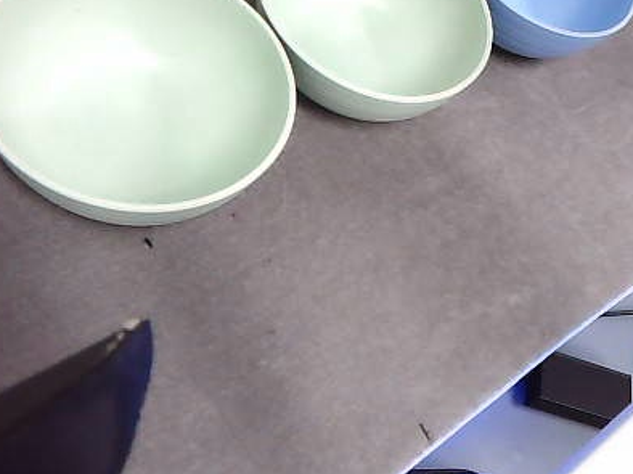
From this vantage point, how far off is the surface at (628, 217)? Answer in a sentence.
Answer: In camera coordinates, the surface at (628, 217) has a depth of 0.448 m.
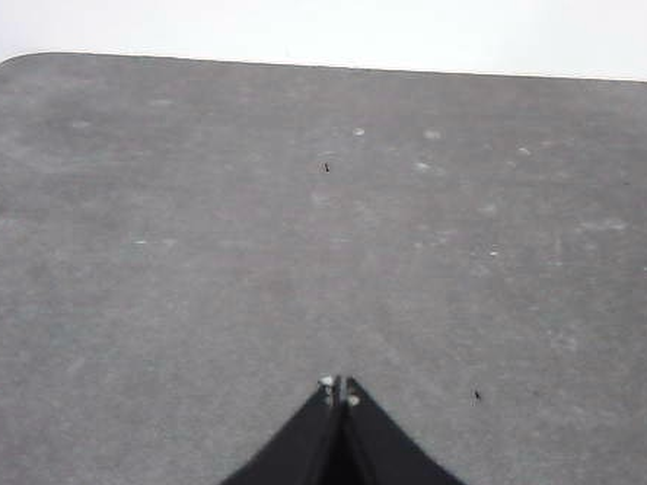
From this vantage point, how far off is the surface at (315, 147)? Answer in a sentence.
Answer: In camera coordinates, the surface at (315, 147) has a depth of 0.549 m.
